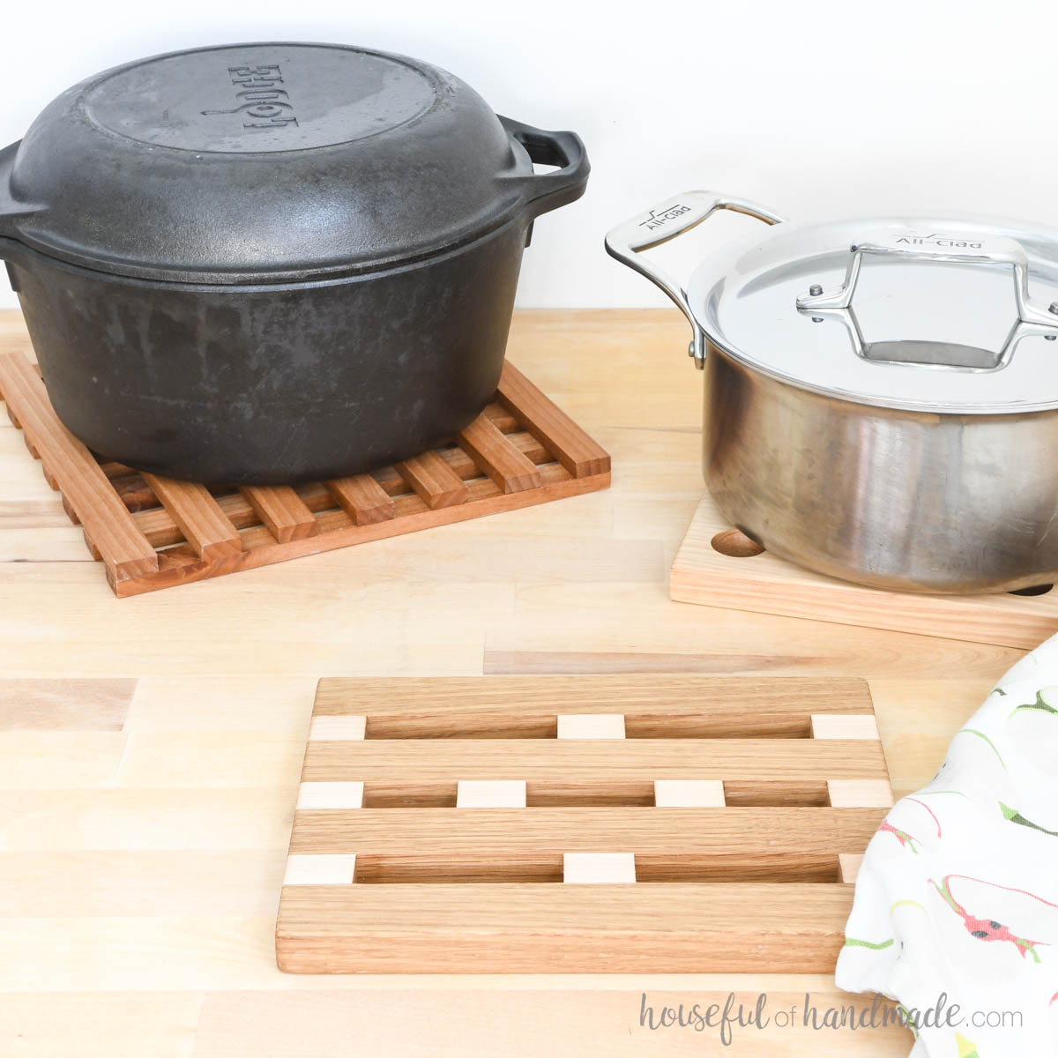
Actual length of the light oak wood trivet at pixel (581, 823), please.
about 9.1 in
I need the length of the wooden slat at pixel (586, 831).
about 8.8 in
